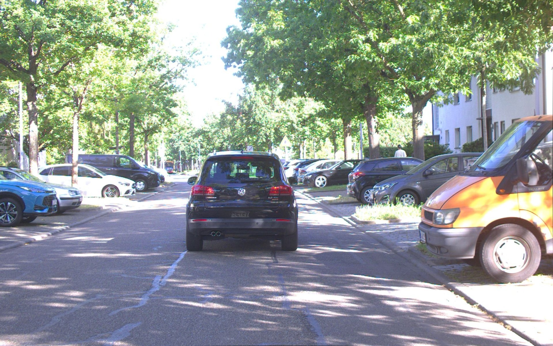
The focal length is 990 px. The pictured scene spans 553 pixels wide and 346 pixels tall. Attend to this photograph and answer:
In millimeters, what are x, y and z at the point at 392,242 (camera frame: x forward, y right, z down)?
(18299, 2184, 1340)

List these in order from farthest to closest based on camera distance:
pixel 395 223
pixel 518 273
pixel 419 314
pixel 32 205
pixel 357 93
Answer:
1. pixel 357 93
2. pixel 32 205
3. pixel 395 223
4. pixel 518 273
5. pixel 419 314

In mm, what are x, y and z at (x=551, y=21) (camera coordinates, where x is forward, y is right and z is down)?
(14705, 4132, -2186)

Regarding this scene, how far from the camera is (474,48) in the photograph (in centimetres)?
2536

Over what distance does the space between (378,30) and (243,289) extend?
25.3 metres

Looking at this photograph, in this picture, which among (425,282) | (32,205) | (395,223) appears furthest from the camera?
(32,205)

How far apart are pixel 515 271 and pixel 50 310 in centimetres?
536

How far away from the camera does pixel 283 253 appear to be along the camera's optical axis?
16.0 meters

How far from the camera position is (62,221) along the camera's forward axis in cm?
2647

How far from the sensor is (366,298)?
1098cm

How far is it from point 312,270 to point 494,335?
5221 millimetres

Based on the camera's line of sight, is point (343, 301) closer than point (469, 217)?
Yes

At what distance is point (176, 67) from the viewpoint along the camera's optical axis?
6192cm

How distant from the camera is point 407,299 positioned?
1094 cm

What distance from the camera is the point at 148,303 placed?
34.4ft

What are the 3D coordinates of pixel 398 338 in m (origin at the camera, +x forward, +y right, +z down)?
(8.43, 1.06, 1.43)

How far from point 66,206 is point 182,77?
34191mm

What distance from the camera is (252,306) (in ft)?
33.7

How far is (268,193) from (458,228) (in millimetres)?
4209

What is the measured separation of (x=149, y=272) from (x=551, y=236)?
539cm

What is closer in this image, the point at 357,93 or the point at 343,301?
the point at 343,301

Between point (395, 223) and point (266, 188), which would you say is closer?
point (266, 188)

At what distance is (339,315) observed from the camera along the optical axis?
9.72m
